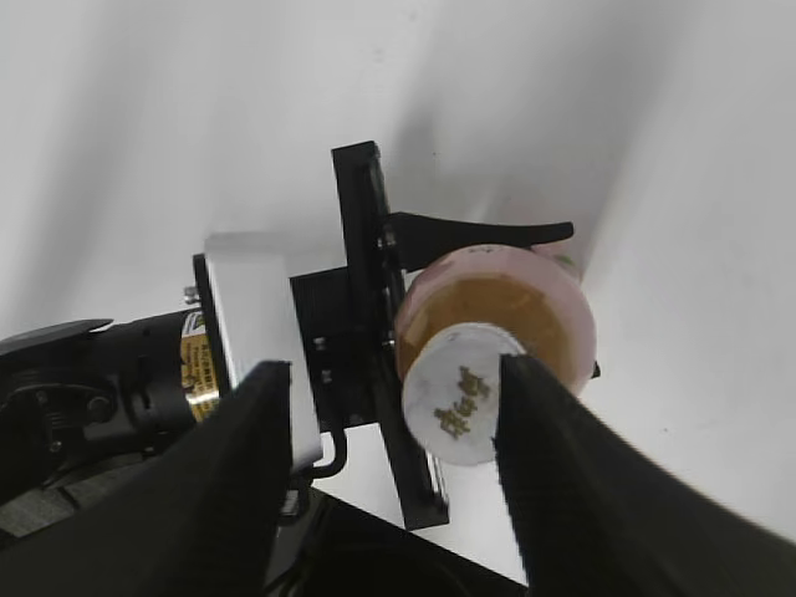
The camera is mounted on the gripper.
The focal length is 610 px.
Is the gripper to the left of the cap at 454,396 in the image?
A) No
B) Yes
B
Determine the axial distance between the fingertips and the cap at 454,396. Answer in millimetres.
7 mm
